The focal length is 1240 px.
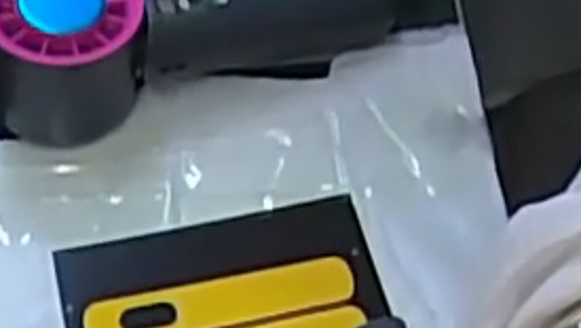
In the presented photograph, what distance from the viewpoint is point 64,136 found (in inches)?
17.86

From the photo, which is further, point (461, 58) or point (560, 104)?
point (560, 104)

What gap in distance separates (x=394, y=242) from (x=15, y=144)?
0.142m

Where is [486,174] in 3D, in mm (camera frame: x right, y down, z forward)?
(71, 4, 453)

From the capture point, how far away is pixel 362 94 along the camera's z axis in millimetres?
475

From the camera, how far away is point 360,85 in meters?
0.477

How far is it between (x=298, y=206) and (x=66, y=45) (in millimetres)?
100

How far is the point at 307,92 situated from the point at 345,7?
1.40 inches

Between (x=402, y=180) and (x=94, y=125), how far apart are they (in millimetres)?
115

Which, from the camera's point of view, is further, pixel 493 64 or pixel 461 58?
pixel 493 64

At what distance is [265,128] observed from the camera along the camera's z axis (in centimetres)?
46.4

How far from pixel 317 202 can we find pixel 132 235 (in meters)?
0.067

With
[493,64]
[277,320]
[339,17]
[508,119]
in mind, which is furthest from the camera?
[508,119]

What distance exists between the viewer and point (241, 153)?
0.455 metres

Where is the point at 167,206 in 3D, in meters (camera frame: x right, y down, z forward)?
(-0.044, 0.015, 0.441)

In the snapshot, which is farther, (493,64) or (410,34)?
(493,64)

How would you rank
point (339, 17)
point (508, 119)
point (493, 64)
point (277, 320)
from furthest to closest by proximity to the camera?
1. point (508, 119)
2. point (493, 64)
3. point (339, 17)
4. point (277, 320)

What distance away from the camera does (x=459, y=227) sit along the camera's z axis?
0.438 m

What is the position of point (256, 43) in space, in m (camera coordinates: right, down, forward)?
(-0.013, -0.045, 0.457)

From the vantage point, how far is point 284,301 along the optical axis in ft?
1.380

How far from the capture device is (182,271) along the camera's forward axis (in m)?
0.422

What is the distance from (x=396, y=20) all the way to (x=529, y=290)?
19.7 centimetres

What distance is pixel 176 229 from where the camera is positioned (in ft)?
1.415
